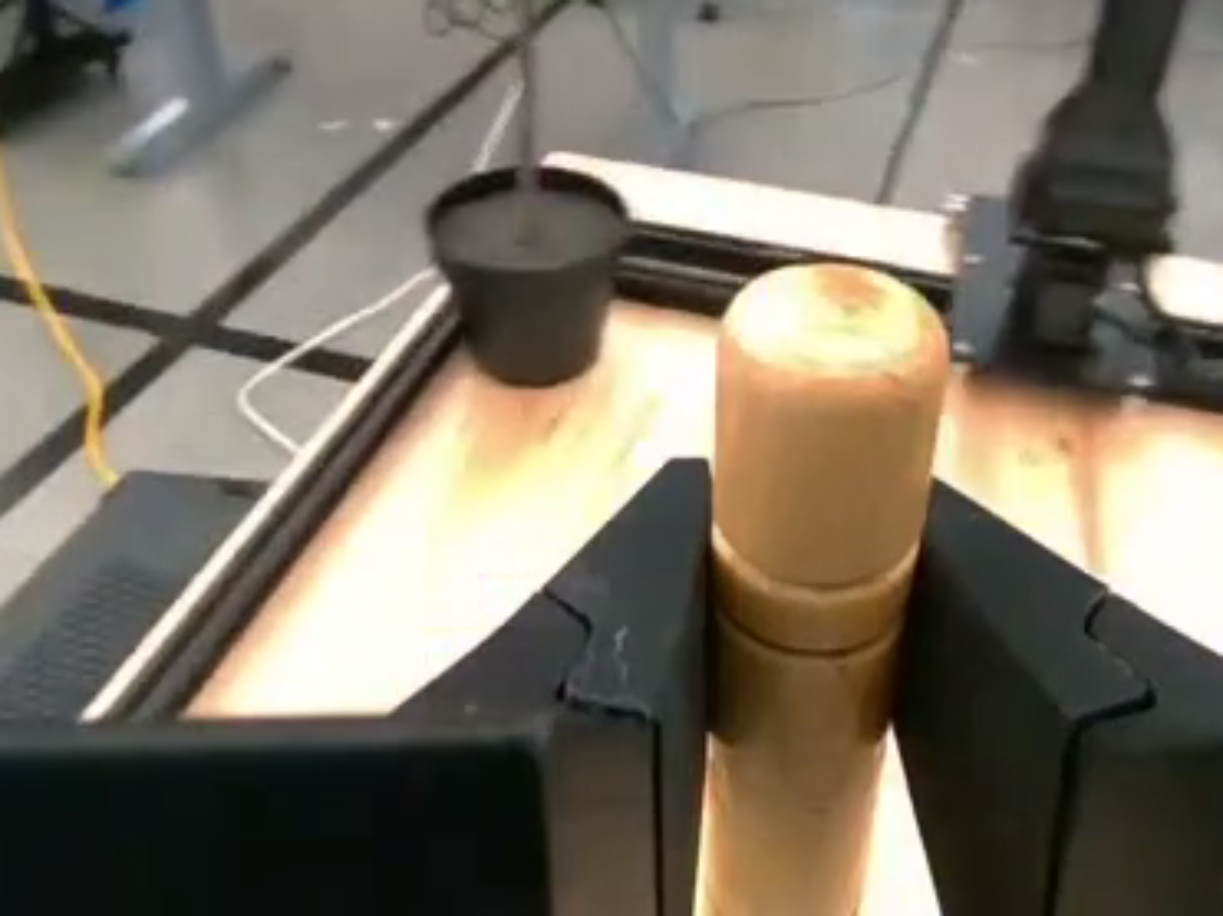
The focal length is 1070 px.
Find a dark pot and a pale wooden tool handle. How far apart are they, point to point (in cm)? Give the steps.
Dark pot: at (525, 245), depth ≈ 62.6 cm
Pale wooden tool handle: at (832, 337), depth ≈ 7.4 cm
Difference across the image ≈ 12.1 cm
Depth difference = 62.6 - 7.4 = 55.2 cm
Distance = sqrt(difference across the image^2 + depth difference^2) = sqrt(12.1^2 + 55.2^2) = 56.5 cm
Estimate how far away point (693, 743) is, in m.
0.08
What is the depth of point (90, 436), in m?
1.79
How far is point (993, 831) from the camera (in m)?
0.07
